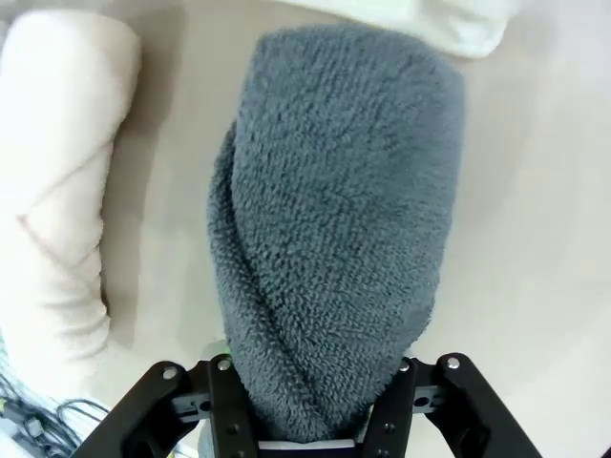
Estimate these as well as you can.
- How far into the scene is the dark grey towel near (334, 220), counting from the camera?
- Close to 9.3 centimetres.
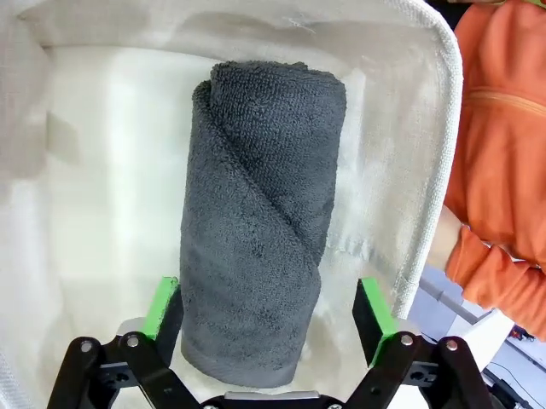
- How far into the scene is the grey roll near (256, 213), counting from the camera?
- Close to 14.9 centimetres.
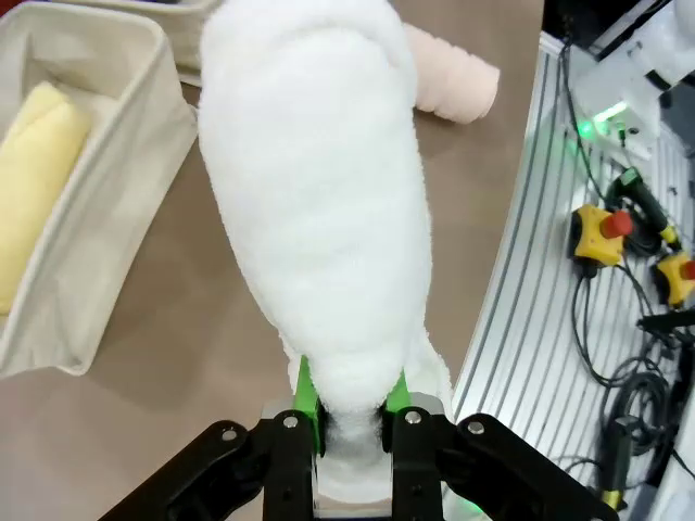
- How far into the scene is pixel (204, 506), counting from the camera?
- Close to 9.2 centimetres.
